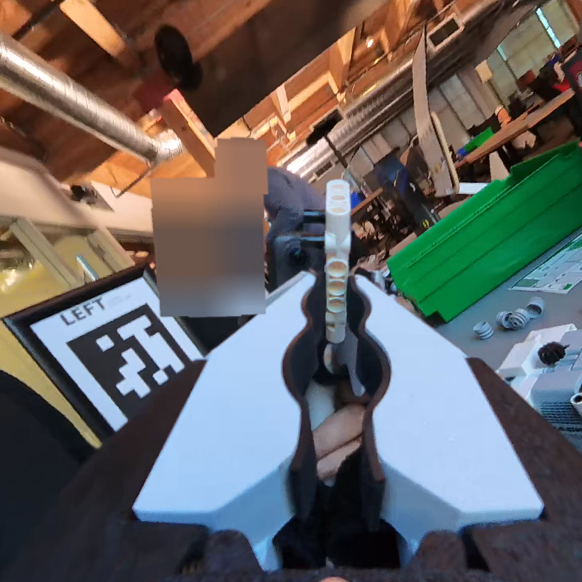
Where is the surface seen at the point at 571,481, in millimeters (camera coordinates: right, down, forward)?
(46, 32, 60)

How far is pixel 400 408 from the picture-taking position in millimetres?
78

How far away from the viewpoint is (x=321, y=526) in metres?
0.20

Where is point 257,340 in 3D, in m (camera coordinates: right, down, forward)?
(-0.008, 0.013, 0.103)

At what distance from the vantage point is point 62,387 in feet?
2.07

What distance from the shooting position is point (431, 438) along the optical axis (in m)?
0.07

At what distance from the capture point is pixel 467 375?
0.277ft

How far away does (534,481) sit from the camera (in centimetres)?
6.1

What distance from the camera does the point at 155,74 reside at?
406.6 centimetres

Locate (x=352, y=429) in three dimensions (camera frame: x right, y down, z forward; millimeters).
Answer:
(36, 79, 224)

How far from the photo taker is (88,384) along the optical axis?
65.3 cm

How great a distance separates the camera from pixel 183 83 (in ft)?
13.22
